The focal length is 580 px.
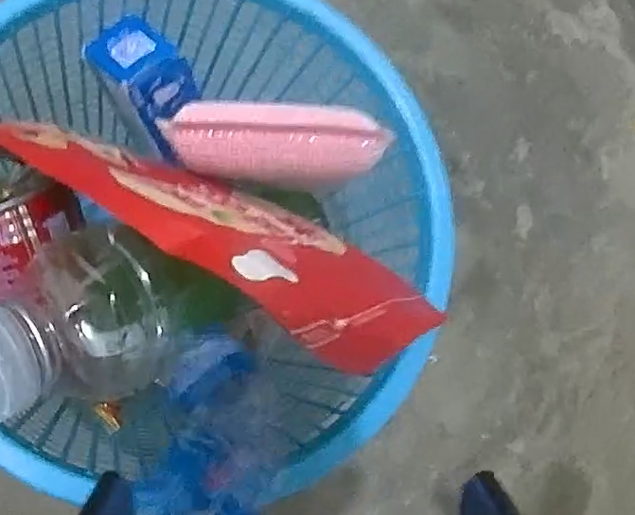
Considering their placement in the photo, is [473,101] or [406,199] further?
[473,101]

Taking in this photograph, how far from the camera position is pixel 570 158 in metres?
0.641

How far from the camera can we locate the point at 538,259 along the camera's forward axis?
1.938 ft

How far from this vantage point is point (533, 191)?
1.990 ft

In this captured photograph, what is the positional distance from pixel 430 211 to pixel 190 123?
0.124m

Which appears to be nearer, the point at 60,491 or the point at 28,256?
the point at 60,491

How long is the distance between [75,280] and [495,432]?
0.447 m

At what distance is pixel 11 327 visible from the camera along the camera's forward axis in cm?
18.2

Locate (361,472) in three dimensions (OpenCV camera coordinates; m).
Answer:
(0.038, 0.182, 0.472)

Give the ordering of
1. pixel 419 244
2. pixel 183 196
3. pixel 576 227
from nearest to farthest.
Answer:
pixel 183 196
pixel 419 244
pixel 576 227

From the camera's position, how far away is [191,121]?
0.227m

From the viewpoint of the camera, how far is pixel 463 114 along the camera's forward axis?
1.932ft

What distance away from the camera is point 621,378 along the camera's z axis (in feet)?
2.006

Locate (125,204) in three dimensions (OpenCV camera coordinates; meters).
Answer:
(-0.056, -0.017, 0.165)

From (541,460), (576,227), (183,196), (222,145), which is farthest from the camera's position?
(576,227)

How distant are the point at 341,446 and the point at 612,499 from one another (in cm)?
51.7

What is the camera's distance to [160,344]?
0.736 ft

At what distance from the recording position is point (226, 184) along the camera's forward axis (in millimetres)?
242

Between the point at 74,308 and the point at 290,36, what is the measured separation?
0.185 meters

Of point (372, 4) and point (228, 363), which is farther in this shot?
point (372, 4)

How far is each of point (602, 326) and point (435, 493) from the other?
0.285 metres

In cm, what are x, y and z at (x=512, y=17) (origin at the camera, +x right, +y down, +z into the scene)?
(24.0, -30.3, 65.4)

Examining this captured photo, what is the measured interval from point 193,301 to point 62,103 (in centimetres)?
15.6
